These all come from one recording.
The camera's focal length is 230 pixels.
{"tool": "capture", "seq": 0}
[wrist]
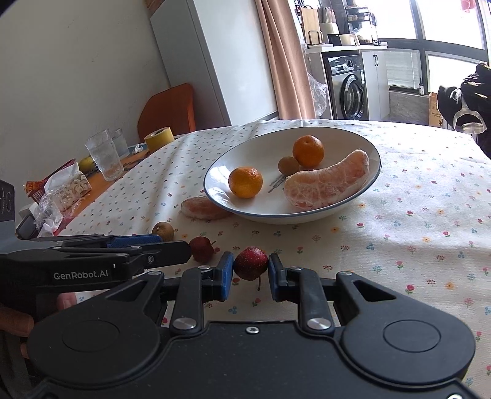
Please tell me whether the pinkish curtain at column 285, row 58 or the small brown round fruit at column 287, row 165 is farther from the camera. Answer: The pinkish curtain.
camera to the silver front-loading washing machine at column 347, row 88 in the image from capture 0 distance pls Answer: 1532mm.
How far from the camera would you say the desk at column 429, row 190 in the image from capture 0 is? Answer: 204mm.
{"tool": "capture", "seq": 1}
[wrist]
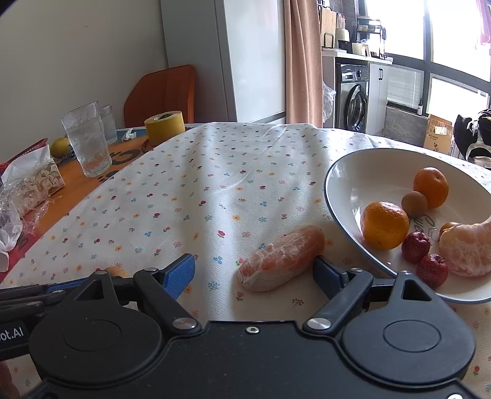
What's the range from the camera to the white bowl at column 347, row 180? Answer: 197mm.
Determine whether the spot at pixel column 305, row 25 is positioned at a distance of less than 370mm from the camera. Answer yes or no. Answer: No.
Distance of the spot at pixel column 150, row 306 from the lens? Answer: 66mm.
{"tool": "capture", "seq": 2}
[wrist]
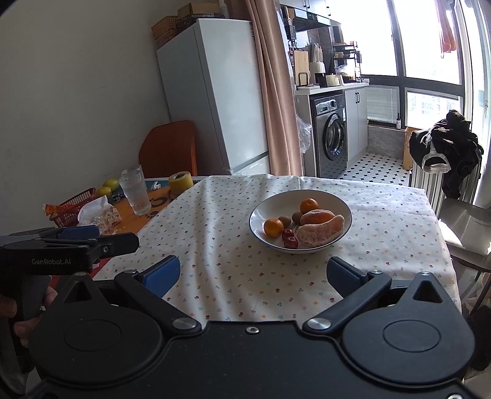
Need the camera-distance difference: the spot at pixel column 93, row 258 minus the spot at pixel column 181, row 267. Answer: -290mm.
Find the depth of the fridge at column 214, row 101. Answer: 1078mm.
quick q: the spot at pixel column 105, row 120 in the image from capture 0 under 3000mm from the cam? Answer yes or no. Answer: Yes.
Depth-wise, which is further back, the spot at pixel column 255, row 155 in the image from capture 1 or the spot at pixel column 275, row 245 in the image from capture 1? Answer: The spot at pixel column 255, row 155 in the image from capture 1.
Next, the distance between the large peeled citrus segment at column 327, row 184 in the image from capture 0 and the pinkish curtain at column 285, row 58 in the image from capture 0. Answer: 1123mm.
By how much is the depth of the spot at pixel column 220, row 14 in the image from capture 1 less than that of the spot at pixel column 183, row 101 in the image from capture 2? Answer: 595mm.
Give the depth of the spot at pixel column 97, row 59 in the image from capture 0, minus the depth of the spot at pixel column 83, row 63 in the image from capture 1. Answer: 180mm.
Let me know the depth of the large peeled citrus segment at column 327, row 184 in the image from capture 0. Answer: 209mm.
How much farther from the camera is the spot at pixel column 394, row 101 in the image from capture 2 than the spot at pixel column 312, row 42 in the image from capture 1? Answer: 1282mm.
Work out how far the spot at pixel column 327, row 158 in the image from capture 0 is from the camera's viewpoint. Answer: 290mm.
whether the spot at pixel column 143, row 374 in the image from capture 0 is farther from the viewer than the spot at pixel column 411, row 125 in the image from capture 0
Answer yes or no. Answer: No.
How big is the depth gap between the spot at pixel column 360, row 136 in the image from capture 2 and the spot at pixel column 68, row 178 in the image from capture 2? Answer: 1355mm.
